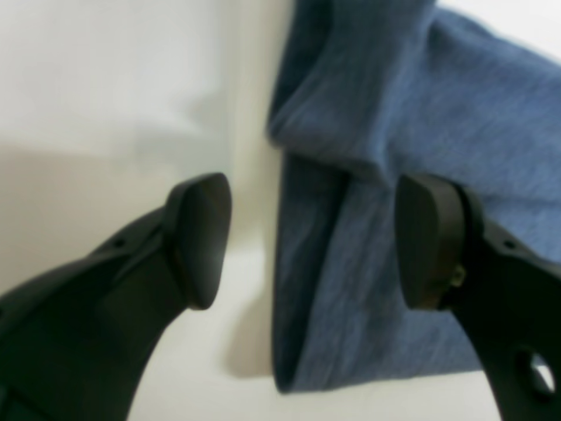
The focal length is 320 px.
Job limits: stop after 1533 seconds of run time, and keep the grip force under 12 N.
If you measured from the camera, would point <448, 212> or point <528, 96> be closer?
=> point <448, 212>
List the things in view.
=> Blue cloth, white surface, black gripper fingers
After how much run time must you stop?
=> 1533 seconds
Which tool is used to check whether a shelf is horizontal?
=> A spirit level
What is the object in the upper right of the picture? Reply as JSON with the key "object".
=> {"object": "folded blue cloth"}
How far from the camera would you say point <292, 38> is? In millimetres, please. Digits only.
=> 120
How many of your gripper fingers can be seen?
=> Two of your gripper fingers can be seen.
